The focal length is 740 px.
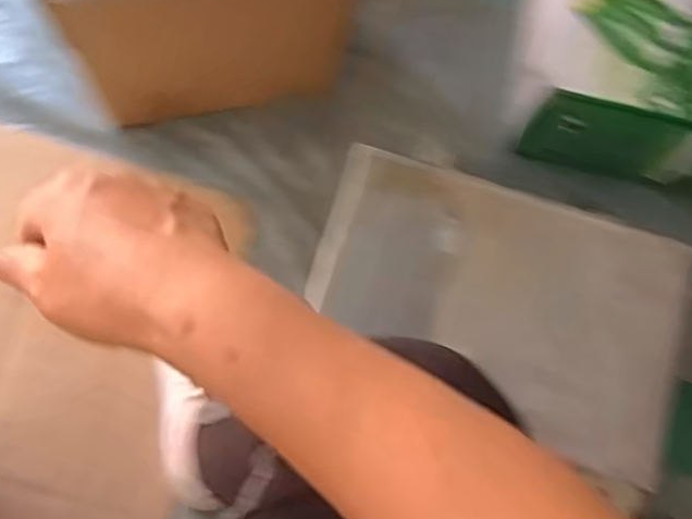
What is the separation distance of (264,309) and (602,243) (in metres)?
0.504

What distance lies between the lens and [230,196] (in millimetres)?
799

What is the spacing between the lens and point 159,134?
787mm

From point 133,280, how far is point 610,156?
24.63 inches

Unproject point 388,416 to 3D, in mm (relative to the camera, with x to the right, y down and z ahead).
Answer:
(13, 50, 240)

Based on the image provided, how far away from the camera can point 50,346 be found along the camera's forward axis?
72.6cm

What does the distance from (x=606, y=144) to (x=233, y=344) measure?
60.6 centimetres

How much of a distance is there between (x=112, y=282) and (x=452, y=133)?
23.58 inches

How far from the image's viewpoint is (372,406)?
0.790ft

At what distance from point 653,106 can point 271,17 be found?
1.205ft

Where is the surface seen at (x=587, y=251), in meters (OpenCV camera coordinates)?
(0.214, -0.008, 0.686)

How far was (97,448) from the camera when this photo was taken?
0.718 meters

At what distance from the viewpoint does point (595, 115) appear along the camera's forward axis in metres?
0.735

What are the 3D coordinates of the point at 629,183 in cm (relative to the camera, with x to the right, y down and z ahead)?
(31.2, -8.6, 85.2)

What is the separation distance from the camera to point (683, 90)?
0.720 meters

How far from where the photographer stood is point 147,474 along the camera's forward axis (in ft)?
2.383

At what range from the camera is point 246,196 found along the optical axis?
80.2cm
